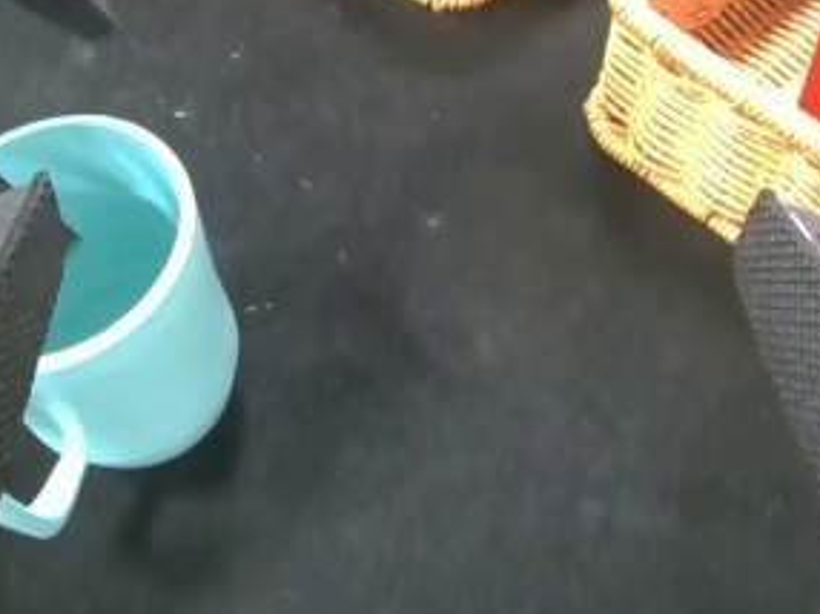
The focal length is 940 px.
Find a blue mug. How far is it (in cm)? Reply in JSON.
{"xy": [141, 351], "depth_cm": 24.1}
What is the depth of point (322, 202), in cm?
35.6
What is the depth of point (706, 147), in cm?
30.7
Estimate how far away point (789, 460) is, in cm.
28.2
